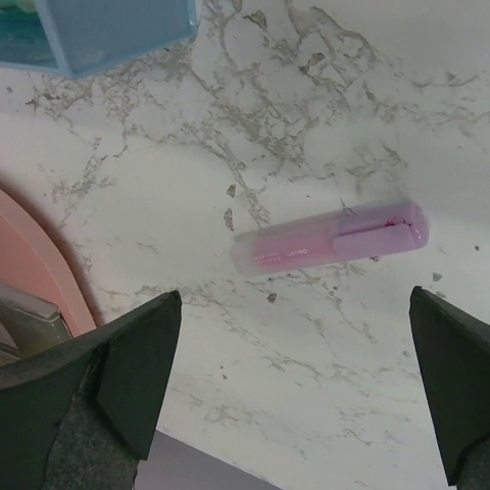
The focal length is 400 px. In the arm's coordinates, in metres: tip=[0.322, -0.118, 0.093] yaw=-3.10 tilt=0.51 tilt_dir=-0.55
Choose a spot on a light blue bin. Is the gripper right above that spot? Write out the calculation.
Light blue bin: pixel (76, 38)
Where the gripper would land: (357, 206)
Gap right in the image ≈ -0.081 m
Gap up in the image ≈ 0.083 m
Image right, in the arm's axes = (cos(yaw), sin(yaw)) = (cos(-3.10), sin(-3.10)) = (-0.999, -0.042)
Image up, in the arm's axes = (-sin(yaw), cos(yaw)) = (0.042, -0.999)
Move = gap right × image right + gap up × image up = -0.081 × (-0.999, -0.042) + 0.083 × (0.042, -0.999) = (0.084, -0.080) m
New position = tip + move = (0.322, -0.118) + (0.084, -0.080) = (0.406, -0.198) m
Length of the move = √(0.084² + (-0.080)²) = 0.116 m
Lined up (within 0.02 m)? 0.116 ≥ 0.02, so no
